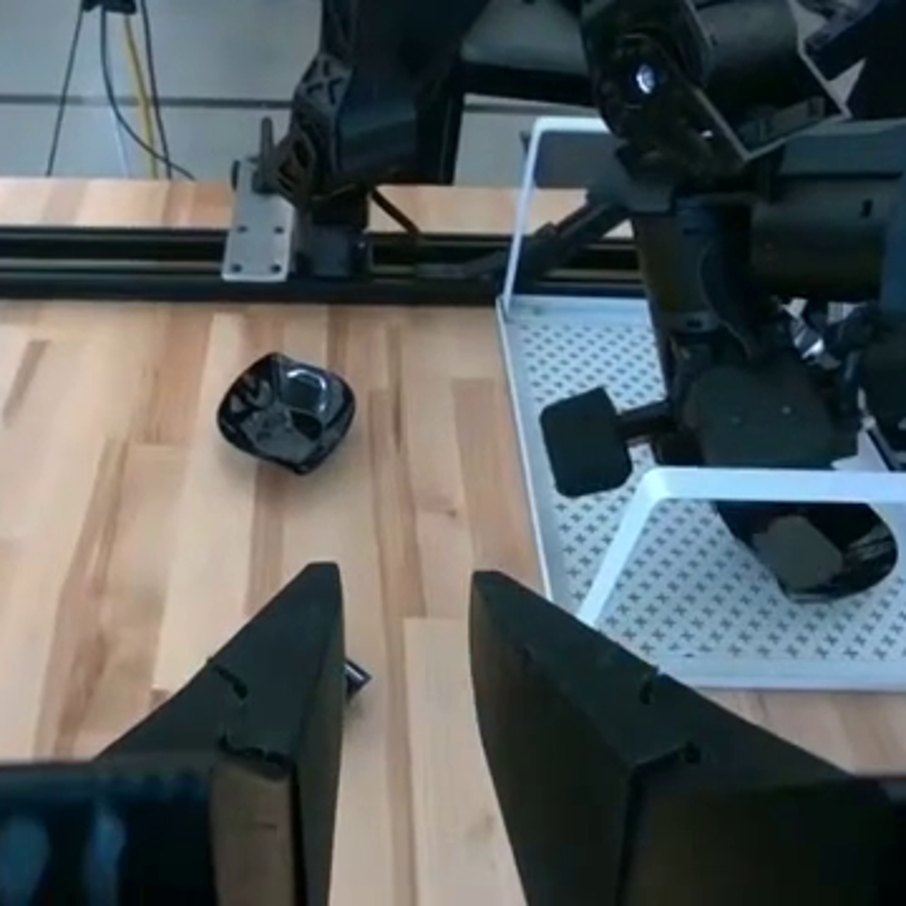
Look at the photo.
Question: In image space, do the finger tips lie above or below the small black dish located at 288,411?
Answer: The finger tips appear below the small black dish located at 288,411 in the frame.

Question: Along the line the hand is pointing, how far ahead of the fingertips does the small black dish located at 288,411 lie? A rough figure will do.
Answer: 41 centimetres along the approach axis.

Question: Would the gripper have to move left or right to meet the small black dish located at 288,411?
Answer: The answer is left.

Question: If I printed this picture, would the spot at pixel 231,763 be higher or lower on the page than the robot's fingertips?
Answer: In the picture, the spot at pixel 231,763 appears lower than the robot's fingertips.

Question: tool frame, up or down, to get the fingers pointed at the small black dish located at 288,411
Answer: Shift down.

